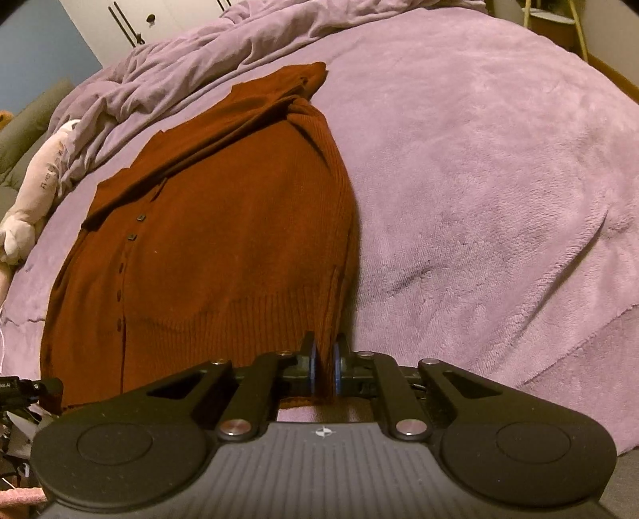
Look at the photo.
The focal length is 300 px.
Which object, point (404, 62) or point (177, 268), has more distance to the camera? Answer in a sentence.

It's point (404, 62).

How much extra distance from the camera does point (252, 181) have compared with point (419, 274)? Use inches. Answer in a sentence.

The gap is 3.3 inches.

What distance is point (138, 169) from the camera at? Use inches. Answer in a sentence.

That's 16.3 inches.

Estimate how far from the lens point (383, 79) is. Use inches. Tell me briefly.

Looks like 12.0 inches.

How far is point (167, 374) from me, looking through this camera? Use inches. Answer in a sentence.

It's roughly 7.4 inches from the lens.

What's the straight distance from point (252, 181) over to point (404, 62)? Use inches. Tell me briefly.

Close to 10.9 inches.

